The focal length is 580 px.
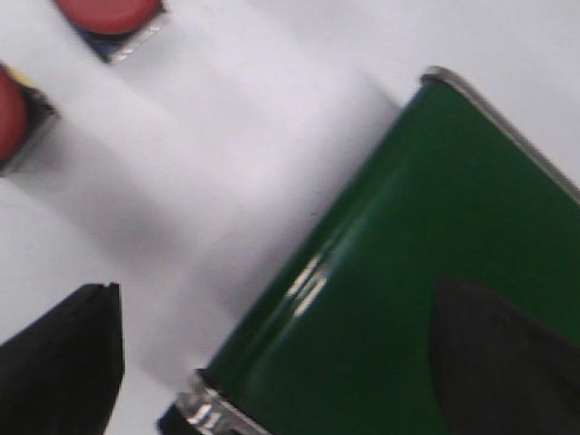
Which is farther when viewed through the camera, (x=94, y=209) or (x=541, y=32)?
(x=541, y=32)

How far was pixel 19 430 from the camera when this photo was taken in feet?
0.245

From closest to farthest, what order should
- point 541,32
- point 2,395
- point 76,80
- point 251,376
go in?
point 2,395, point 251,376, point 76,80, point 541,32

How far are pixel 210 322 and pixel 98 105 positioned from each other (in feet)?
0.376

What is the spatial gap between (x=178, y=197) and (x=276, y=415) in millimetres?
109

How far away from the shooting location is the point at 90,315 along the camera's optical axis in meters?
0.101

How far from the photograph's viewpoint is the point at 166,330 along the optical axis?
276mm

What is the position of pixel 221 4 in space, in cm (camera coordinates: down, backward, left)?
(-10.1, -26.9, 3.3)

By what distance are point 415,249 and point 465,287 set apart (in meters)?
0.118

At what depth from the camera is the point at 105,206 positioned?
26.5 centimetres

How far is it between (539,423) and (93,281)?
0.223 metres

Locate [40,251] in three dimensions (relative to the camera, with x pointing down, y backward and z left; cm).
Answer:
(1.5, -26.0, 11.2)

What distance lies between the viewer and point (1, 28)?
0.247m

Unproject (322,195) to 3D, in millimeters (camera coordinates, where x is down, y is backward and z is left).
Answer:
(-11, -290, -16)

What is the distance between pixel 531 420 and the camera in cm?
8.3

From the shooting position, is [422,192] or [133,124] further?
[133,124]

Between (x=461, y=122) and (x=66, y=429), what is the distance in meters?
0.184

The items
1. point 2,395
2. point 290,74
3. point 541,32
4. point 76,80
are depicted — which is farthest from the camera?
point 541,32

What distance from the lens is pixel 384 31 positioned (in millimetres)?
291

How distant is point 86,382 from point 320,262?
132 millimetres

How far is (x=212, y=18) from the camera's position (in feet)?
0.882

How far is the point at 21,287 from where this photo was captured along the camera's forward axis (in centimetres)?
25.9

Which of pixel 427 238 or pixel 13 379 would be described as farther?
pixel 427 238
